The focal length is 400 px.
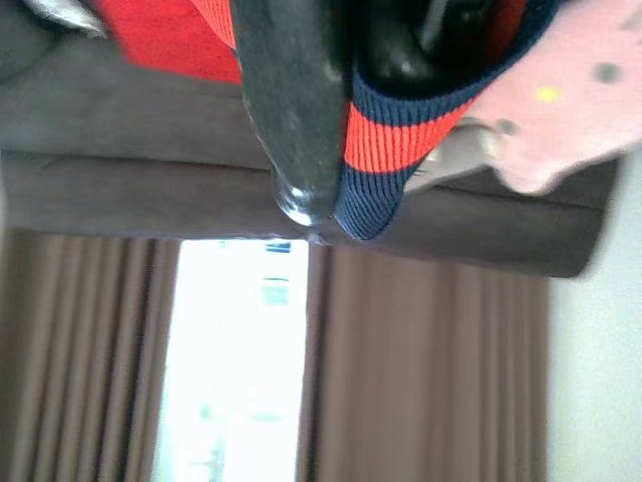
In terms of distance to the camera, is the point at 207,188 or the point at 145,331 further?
the point at 145,331

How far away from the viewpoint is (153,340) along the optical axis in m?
1.380

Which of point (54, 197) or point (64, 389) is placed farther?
point (64, 389)

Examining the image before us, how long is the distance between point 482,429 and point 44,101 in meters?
1.638

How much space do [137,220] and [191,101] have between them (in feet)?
1.070

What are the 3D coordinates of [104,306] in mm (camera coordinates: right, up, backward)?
(-742, -216, -1359)

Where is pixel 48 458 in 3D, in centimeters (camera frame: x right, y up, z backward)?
(-94.4, -74.4, -136.6)

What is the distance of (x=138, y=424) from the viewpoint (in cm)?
139.7

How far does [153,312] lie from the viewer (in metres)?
1.378

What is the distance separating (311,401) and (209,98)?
104.6 centimetres

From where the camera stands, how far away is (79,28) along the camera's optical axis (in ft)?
2.857

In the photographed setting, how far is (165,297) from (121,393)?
0.375 m

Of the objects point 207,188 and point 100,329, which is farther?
point 100,329

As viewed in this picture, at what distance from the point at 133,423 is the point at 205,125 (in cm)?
109.5

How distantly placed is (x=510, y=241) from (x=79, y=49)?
1.105 metres

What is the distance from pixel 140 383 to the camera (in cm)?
139.3

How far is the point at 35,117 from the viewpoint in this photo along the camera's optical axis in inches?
34.92

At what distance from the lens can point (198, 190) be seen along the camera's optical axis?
98.7cm

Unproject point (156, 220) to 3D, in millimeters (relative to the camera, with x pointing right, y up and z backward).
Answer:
(-416, 59, -1009)

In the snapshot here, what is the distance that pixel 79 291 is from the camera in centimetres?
136.1

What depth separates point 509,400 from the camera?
1.411 meters
